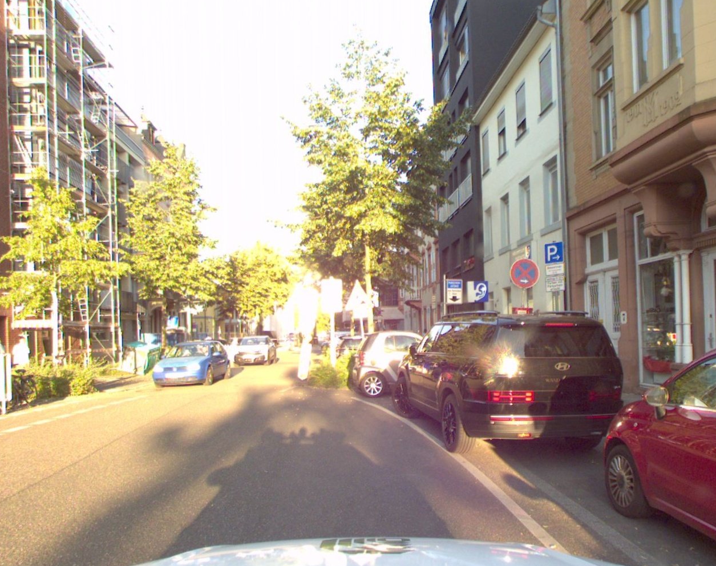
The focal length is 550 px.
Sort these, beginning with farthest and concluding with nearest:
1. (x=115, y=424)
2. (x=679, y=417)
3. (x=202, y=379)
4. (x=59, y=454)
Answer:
(x=202, y=379), (x=115, y=424), (x=59, y=454), (x=679, y=417)

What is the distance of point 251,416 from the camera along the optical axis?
9.87 m

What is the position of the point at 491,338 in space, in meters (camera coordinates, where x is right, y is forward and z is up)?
(1.49, 6.15, -0.62)

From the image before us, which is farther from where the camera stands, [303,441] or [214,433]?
[214,433]

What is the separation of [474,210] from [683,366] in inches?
822

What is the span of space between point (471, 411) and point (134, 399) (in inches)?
408

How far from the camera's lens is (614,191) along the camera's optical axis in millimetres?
12542

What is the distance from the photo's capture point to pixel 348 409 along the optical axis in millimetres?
10547

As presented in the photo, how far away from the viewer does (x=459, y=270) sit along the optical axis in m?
28.6

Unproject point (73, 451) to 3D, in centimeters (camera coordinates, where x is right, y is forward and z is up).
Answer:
(-384, 731, -226)

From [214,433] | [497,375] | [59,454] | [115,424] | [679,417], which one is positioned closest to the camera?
[679,417]

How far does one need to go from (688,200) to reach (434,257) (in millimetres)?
24577

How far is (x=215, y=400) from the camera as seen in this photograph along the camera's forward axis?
12715 millimetres

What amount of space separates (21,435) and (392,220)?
1132 cm

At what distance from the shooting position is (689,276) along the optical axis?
9740 millimetres

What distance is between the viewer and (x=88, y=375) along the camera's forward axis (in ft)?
51.3

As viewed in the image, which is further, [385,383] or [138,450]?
[385,383]

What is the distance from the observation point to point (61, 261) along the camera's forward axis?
16.1 metres

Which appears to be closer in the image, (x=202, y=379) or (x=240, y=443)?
(x=240, y=443)

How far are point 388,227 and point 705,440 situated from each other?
13647mm

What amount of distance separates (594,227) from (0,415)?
568 inches

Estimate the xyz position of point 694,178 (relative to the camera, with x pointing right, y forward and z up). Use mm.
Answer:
(5635, 9471, 1704)

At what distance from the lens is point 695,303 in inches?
378
